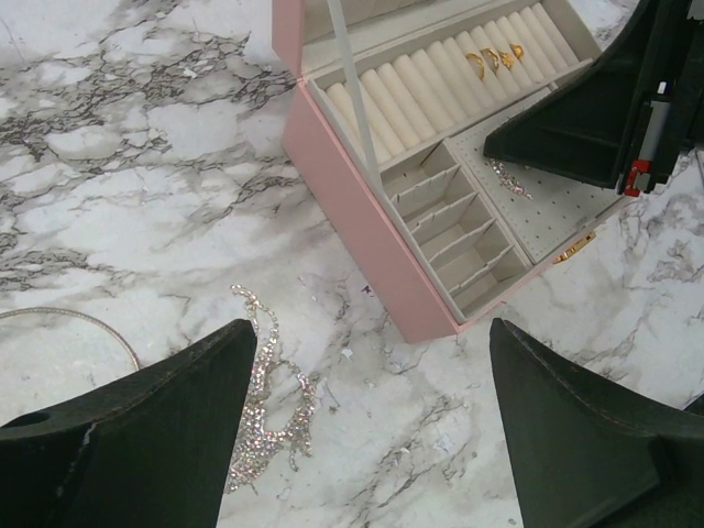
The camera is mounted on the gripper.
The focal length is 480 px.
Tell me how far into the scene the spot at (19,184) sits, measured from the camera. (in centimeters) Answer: About 29.9 cm.
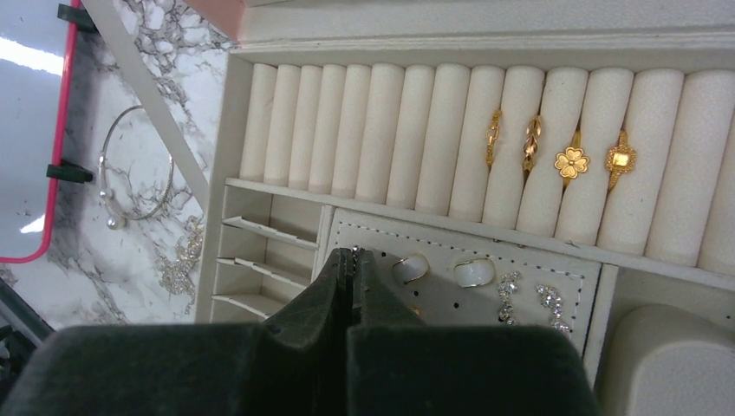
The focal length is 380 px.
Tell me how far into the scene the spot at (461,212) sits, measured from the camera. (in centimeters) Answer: About 14.5 cm.
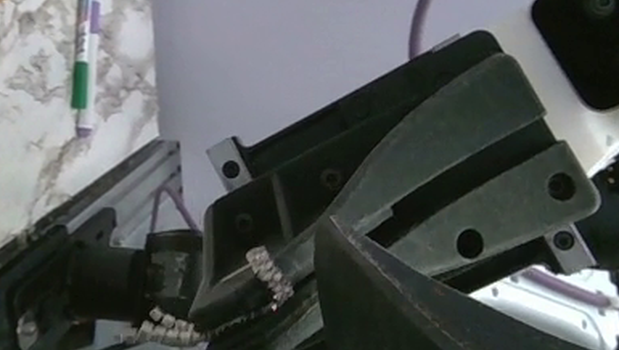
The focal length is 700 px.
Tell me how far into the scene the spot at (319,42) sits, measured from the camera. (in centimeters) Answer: About 81.1 cm.
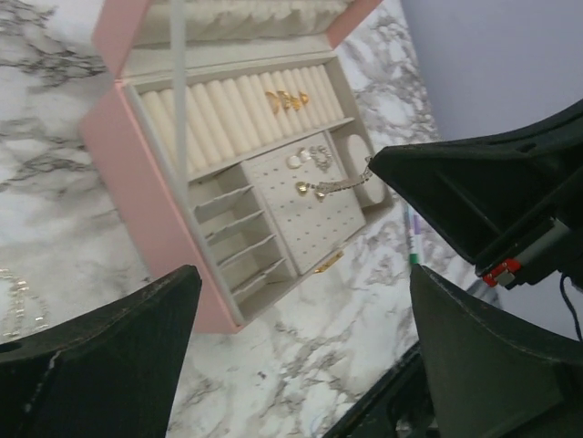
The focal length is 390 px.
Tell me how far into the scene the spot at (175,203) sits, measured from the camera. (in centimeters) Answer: About 24.9 cm.
